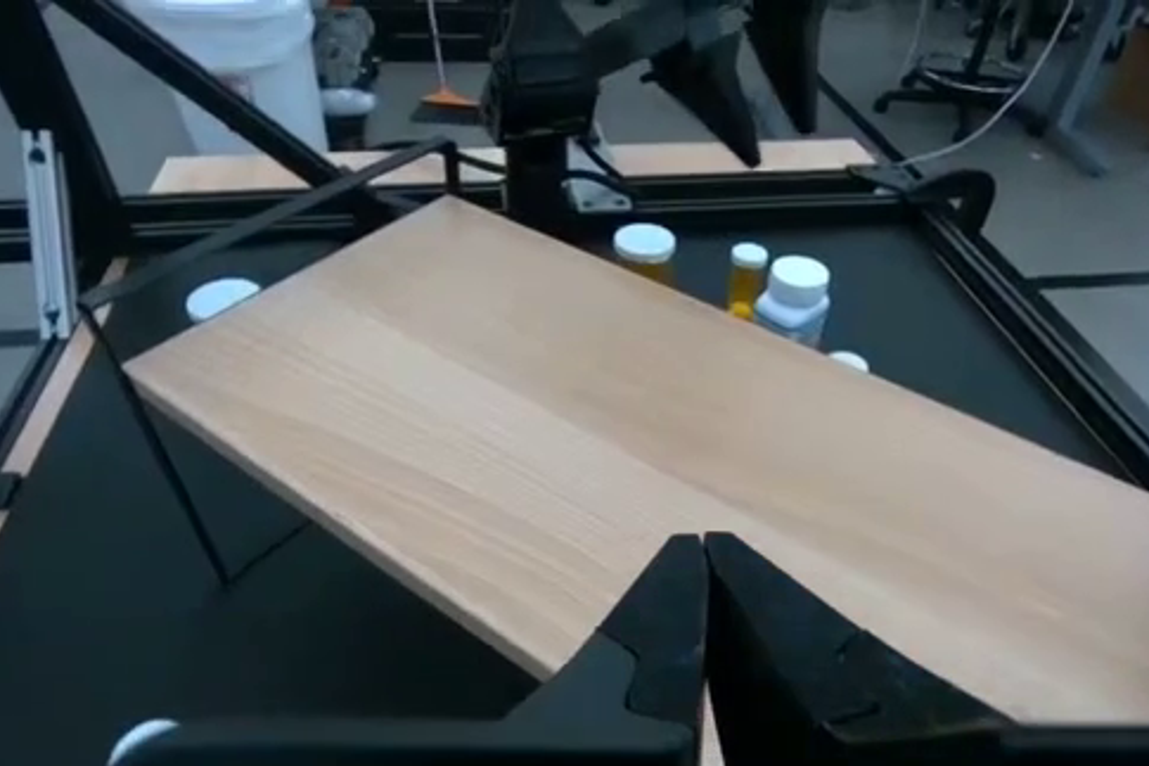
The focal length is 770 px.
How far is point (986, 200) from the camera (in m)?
0.76
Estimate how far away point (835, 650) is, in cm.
7.0
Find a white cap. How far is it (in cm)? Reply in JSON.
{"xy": [645, 240], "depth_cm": 56.7}
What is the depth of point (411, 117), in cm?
279.7
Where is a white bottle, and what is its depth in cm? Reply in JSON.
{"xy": [792, 307], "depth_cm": 52.0}
